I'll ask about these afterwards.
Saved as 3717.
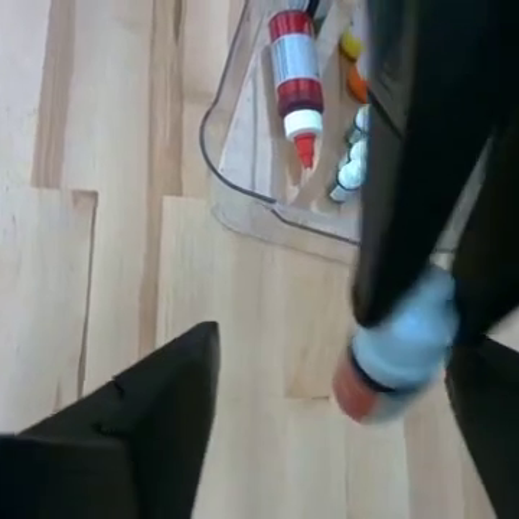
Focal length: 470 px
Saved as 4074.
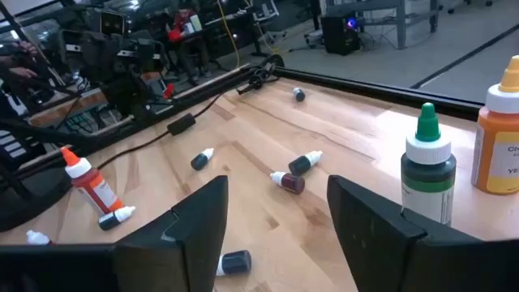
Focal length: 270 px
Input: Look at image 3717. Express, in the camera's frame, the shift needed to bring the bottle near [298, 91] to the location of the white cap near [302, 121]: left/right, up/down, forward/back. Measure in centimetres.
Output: 0.2 cm to the right, 2.2 cm down, 0.1 cm back
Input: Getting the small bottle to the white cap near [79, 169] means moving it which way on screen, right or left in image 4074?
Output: Left
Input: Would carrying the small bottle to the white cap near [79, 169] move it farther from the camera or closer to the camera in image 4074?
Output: Farther
